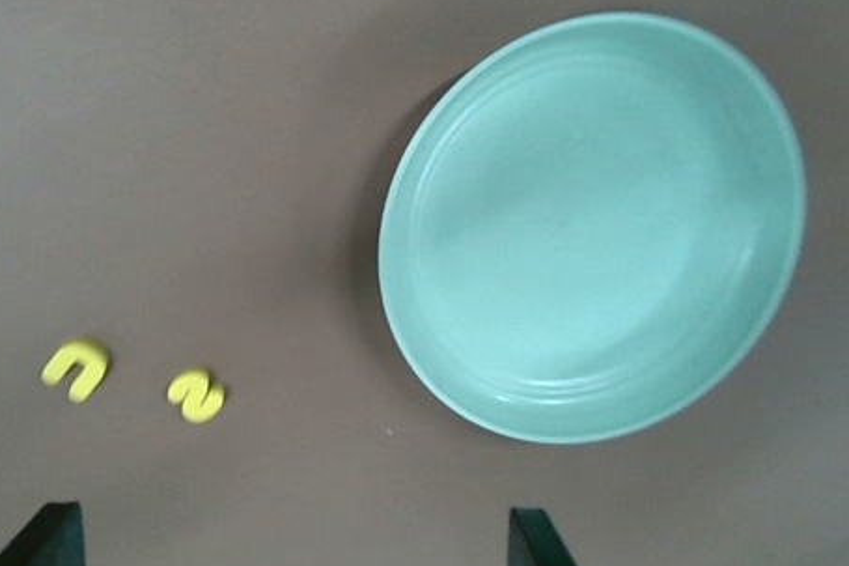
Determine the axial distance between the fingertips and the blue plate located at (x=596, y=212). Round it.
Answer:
The blue plate is 18 centimeters ahead.
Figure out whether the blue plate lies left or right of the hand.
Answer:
Confirmed: right.
